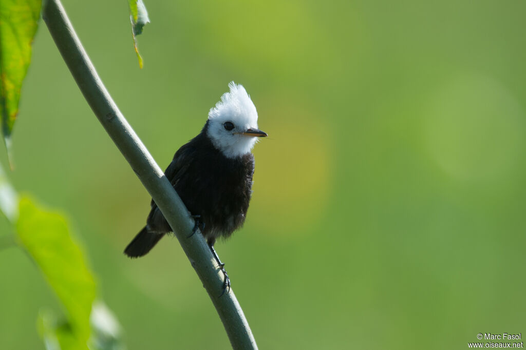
Q1. From where the camera is, is the point at (0, 84) the more distant one compared to the bird at (211, 176)? (Y/N)
A1. N

Q2. If I'm looking through this camera, how far away is the point at (219, 136)?
A2. 0.425 m

Q3. Checking: how far is the point at (192, 162) from my camera right now?
A3. 0.420 m

Q4. Could you estimate how far the point at (48, 255) is from the camera?
A4. 0.229 m

Q5. Estimate, in the real 3D scene, the distance from the point at (0, 84) to the bird at (211, 176).
A5. 0.210 m

Q6. How long would a straight line from the point at (192, 162) to the point at (48, 255) be?
A6. 0.195 m

